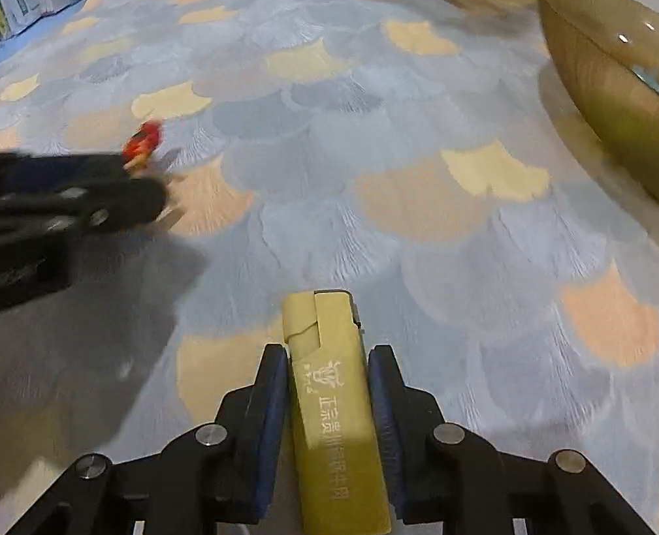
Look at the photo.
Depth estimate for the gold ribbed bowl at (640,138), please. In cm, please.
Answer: 13.5 centimetres
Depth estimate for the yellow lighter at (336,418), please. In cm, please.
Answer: 11.0 centimetres
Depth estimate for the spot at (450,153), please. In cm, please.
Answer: 19.1 centimetres
